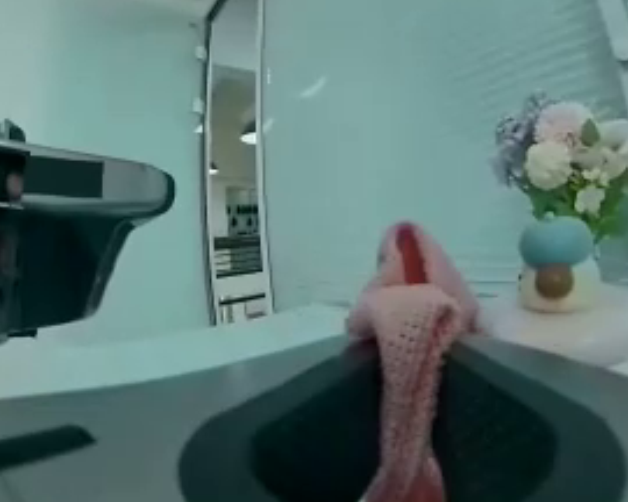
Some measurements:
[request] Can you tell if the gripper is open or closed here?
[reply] I can't tell for sure, because only a dark part at the left edge is in view and no pair of fingers can be seen clearly.
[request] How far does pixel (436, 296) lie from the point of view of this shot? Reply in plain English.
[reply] I'd say 10.2 cm.
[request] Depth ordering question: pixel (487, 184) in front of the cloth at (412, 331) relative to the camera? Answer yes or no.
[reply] No.
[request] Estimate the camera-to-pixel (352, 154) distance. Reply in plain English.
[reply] About 79.2 cm.
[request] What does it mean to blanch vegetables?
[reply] Boil them briefly, then chill in ice water
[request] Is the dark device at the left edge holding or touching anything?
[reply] Nothing that I can see
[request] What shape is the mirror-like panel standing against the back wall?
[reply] It is a tall, narrow rectangle.
